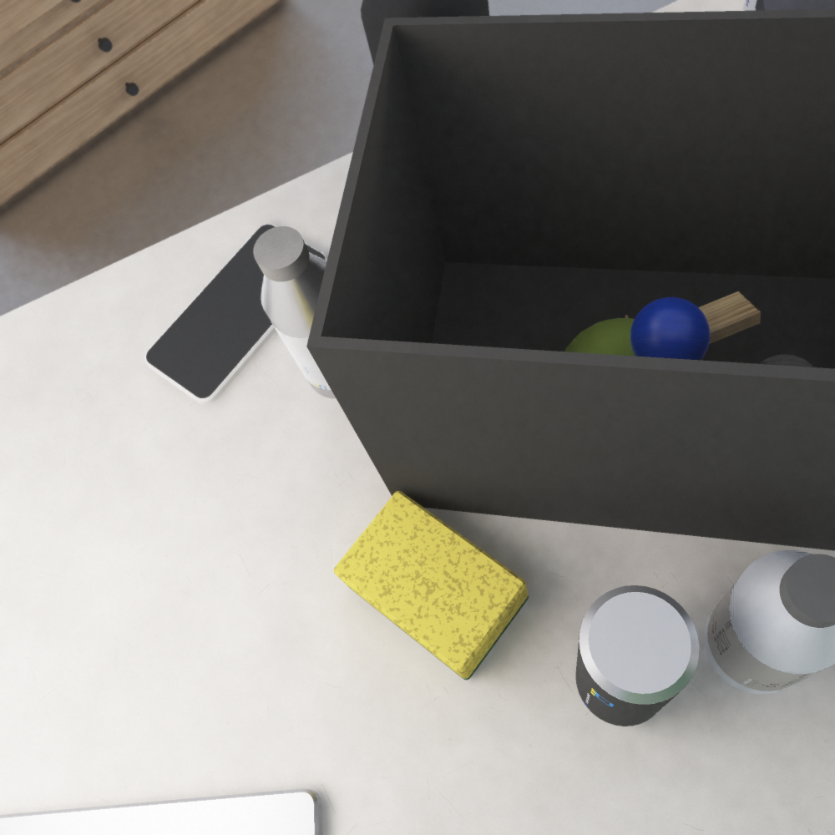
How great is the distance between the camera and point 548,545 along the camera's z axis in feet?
1.759

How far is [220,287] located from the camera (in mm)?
653

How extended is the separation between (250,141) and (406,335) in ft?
4.574

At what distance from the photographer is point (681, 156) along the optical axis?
49.5cm

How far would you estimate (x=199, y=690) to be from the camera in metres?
0.533

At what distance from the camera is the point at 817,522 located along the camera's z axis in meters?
0.467

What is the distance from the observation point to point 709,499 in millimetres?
461

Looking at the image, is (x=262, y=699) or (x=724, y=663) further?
(x=262, y=699)

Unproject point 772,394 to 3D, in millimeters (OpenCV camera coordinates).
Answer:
(145, -9, 339)

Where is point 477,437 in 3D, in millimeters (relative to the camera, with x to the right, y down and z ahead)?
(31, 10, 431)

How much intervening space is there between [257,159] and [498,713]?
58.50 inches

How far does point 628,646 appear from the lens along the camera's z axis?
1.232ft

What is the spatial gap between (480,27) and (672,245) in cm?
21.7

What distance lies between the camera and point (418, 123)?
50.5cm

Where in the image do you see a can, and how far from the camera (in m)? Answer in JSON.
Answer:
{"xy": [634, 654], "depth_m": 0.374}

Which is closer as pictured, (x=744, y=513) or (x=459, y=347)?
(x=459, y=347)

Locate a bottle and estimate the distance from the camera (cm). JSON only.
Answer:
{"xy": [775, 623], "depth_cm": 38.4}

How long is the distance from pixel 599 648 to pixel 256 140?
1.608 m

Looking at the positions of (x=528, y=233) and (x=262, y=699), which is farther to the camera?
(x=528, y=233)
